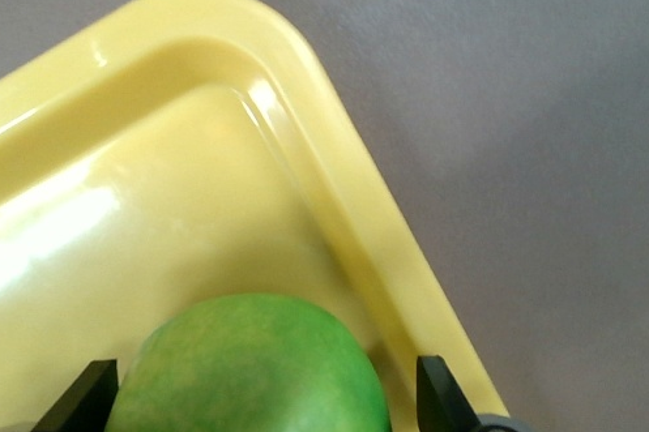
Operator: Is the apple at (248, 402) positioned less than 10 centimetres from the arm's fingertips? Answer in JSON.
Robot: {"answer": true}
